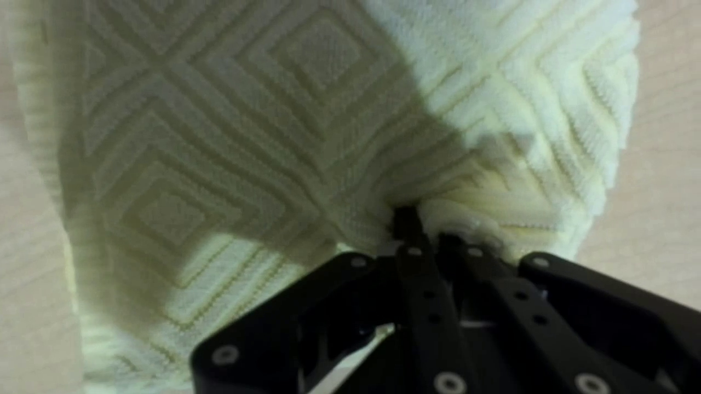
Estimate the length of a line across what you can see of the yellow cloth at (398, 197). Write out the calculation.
Real size ≈ 22.2 cm
Edge pixels: (53, 197), (604, 197)
Apparent size = 604 − 53 = 551 px
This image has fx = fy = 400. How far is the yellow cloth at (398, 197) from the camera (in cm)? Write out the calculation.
Distance = focal length × real size ÷ apparent size = 400 × 22.2 ÷ 551 = 16.1 cm
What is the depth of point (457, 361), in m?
0.074
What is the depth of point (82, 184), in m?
0.158
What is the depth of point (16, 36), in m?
0.152
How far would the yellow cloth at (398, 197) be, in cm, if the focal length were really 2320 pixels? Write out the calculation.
Distance = focal length × real size ÷ apparent size = 2320 × 22.2 ÷ 551 = 93.5 cm
